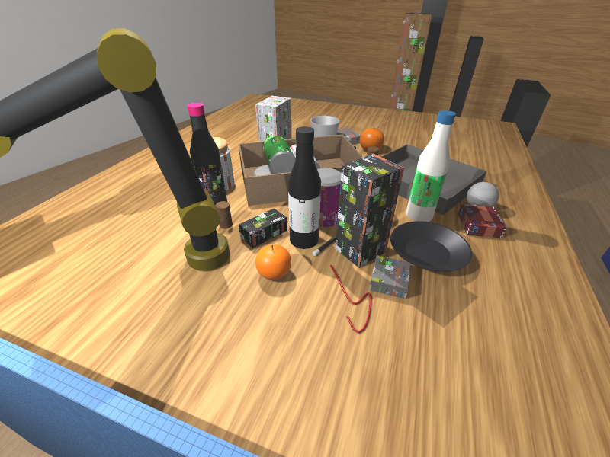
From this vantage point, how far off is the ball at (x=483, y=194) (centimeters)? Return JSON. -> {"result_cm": 70.4}
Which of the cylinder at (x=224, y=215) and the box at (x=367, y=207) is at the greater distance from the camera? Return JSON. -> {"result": "cylinder"}
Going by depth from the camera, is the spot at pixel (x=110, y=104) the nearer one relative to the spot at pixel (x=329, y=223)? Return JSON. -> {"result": false}
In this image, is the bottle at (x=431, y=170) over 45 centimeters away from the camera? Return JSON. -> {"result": true}
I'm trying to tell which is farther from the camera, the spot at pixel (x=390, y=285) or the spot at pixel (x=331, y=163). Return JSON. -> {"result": "spot at pixel (x=331, y=163)"}
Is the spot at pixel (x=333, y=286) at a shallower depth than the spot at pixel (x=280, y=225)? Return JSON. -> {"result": true}
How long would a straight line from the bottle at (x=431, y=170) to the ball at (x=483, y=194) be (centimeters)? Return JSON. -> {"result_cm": 16.7}
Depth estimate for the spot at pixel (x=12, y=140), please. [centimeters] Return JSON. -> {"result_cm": 45.6}
